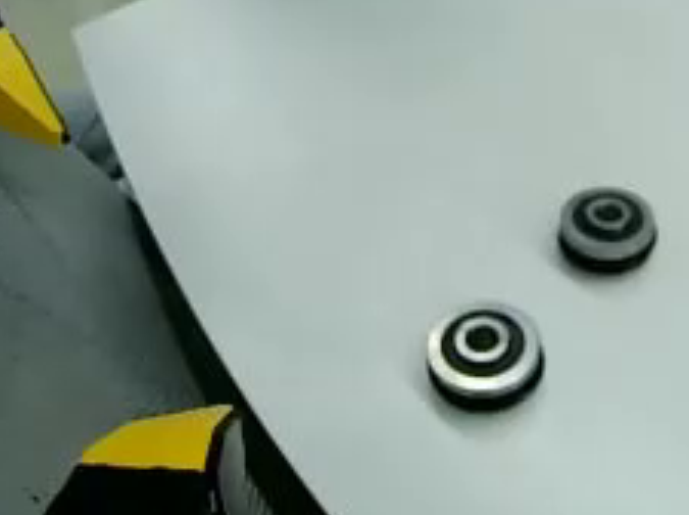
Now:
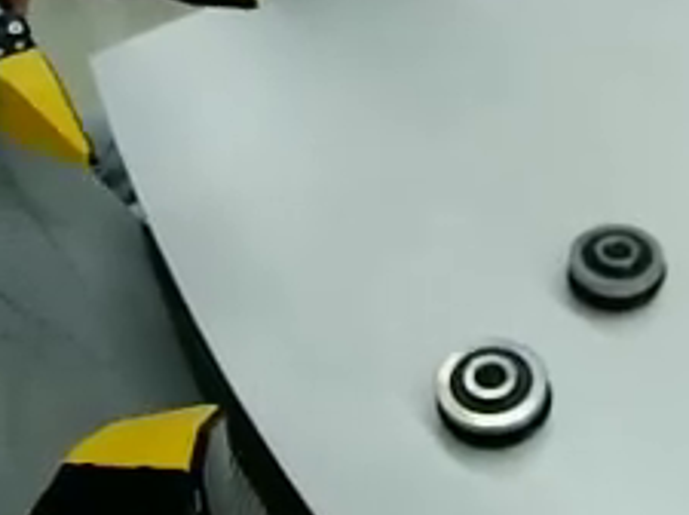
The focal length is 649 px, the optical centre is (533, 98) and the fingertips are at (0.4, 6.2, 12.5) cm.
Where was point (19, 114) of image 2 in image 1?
out of view
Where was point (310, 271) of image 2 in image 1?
[297, 239]
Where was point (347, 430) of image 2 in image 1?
[336, 399]
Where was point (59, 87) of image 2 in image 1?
[29, 67]
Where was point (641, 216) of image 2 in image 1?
[631, 179]
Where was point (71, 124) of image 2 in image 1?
[43, 104]
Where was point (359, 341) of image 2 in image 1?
[348, 308]
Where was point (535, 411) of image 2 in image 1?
[527, 375]
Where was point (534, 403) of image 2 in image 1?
[526, 366]
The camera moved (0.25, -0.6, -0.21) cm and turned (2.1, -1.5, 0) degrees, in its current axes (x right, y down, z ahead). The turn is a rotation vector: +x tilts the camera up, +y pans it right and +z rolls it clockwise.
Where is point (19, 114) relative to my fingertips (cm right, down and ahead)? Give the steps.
Match in image 1: out of view, so can't triangulate
Depth: about 16.5 cm
Right of the camera: about -17.0 cm
Down from the camera: about 0.5 cm
From the fingertips = (right, down, depth) - fingertips = (-17.0, 0.5, 16.5) - (0.4, 6.2, 12.5) = (-17.4, -5.7, 4.0) cm
Between the fingers? no
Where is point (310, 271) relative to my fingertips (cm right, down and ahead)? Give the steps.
Match in image 1: (297, 239)
Lens distortion: too large to triangulate
Depth: about 29.3 cm
Right of the camera: about -10.8 cm
Down from the camera: about 8.3 cm
From the fingertips = (right, down, depth) - fingertips = (-10.8, 8.3, 29.3) - (0.4, 6.2, 12.5) = (-11.2, 2.1, 16.8) cm
Between the fingers? no
